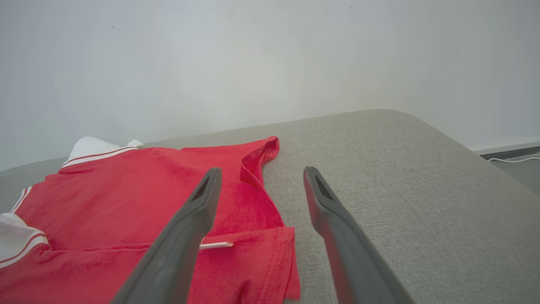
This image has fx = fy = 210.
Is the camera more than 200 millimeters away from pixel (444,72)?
yep
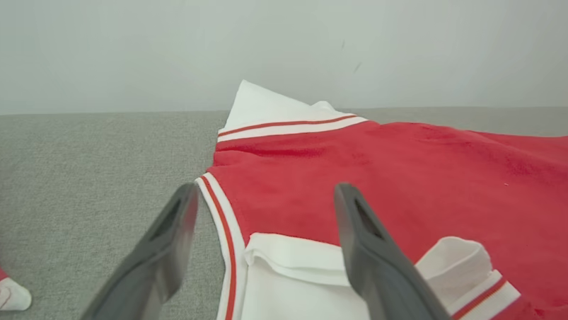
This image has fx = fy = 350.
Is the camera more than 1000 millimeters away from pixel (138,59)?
nope
